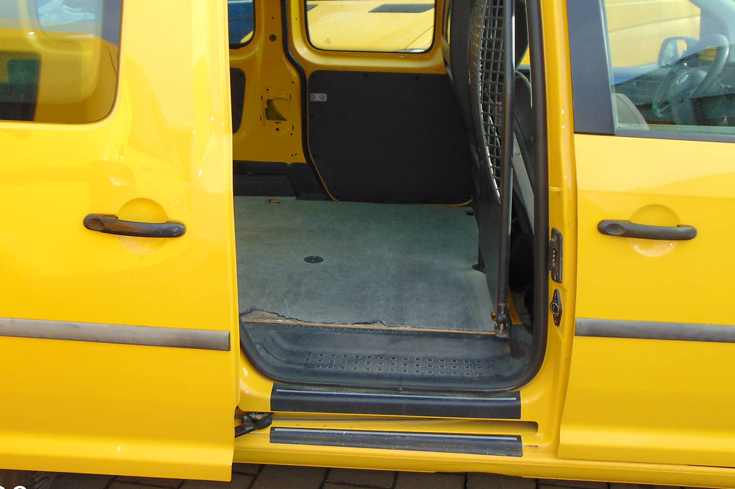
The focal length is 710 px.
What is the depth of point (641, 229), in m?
1.484
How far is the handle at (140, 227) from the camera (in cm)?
144.0
